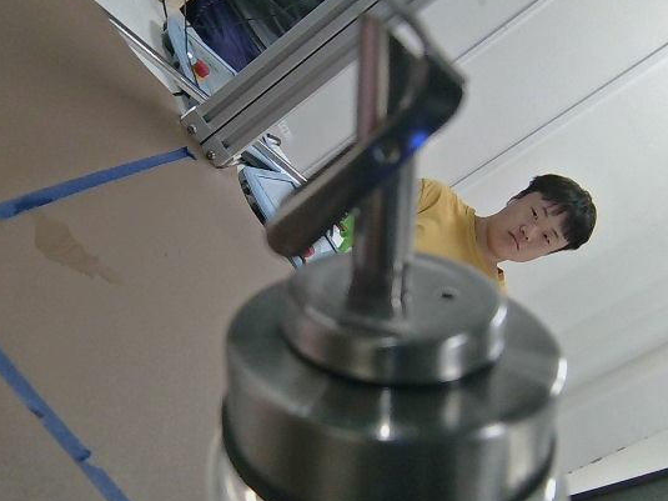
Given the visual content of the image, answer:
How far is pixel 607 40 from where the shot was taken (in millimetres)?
2246

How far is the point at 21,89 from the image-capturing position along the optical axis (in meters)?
0.403

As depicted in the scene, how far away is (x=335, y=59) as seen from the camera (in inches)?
22.09

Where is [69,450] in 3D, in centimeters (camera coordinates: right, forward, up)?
(-12.5, 26.6, -9.5)

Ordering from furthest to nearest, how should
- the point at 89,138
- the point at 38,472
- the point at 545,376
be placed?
the point at 89,138 → the point at 38,472 → the point at 545,376

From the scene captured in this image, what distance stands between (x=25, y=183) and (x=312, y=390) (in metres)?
0.277

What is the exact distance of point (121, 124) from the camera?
49.5 centimetres

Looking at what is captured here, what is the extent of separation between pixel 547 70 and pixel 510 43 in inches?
7.18

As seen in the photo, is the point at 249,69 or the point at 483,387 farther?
the point at 249,69

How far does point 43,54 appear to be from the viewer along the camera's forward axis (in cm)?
45.3

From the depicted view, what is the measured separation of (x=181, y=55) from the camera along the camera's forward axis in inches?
38.74

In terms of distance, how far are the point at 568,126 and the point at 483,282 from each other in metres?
2.403

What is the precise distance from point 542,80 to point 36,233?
91.19 inches

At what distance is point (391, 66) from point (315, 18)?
43.5 cm

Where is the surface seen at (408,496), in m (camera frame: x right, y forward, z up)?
(0.019, 0.147, -0.063)

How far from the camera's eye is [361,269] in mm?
167

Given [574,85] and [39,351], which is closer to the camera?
[39,351]

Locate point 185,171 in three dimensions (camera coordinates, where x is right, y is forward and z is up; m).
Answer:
(-0.143, 0.551, 0.076)

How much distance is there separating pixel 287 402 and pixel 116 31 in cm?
56.8

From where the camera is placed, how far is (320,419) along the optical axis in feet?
0.485

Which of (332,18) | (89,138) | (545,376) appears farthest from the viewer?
(332,18)

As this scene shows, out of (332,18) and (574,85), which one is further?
(574,85)

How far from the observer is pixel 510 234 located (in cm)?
154.0
